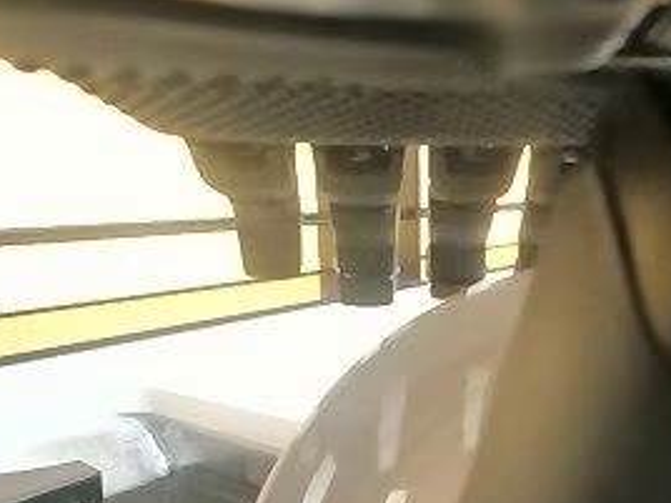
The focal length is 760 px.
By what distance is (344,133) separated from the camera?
7.9cm

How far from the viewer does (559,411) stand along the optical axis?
0.194ft

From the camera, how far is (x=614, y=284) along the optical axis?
0.178ft

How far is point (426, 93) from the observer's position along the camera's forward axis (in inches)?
2.66

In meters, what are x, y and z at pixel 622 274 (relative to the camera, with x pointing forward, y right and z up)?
(0.054, 0.021, -0.002)

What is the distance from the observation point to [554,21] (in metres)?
0.056

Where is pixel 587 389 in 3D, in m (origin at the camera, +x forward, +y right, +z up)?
(0.056, 0.019, -0.011)

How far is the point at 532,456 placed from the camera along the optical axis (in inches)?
2.48

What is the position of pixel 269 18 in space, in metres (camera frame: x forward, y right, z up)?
(0.060, -0.005, 0.017)

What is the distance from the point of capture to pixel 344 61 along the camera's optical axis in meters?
0.064

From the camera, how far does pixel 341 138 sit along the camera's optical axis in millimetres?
81

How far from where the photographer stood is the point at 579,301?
0.058 metres
